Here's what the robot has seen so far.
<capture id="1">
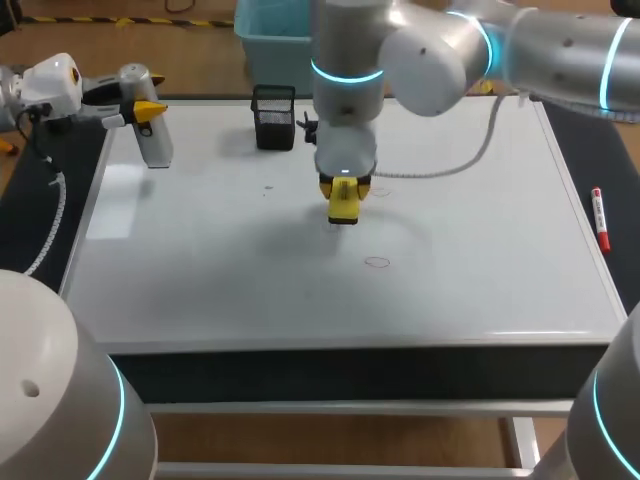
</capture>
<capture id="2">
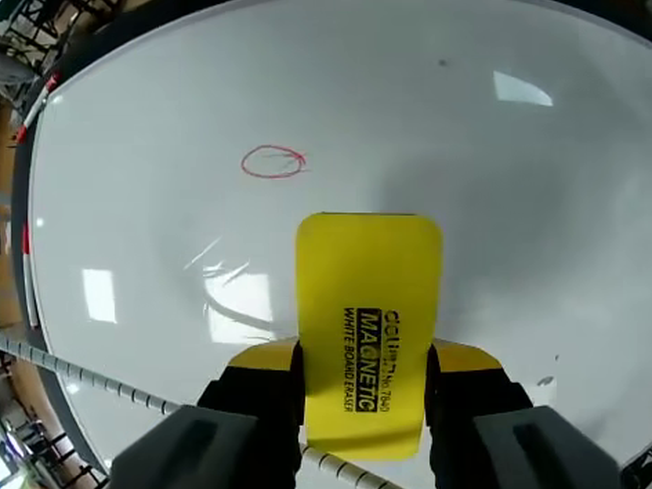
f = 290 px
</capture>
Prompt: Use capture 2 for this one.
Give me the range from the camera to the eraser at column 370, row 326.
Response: 9.1 centimeters

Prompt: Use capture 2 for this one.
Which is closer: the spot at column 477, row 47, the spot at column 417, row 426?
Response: the spot at column 417, row 426

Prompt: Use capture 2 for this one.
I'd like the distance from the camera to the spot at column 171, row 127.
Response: 18.9 centimeters

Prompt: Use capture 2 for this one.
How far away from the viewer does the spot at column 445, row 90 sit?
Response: 15.8 centimeters

